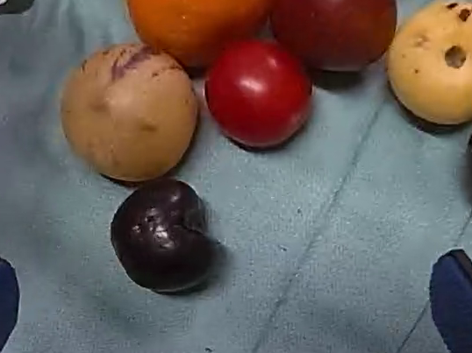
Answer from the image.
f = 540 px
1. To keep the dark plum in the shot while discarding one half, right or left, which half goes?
Right
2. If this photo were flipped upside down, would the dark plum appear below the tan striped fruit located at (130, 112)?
No
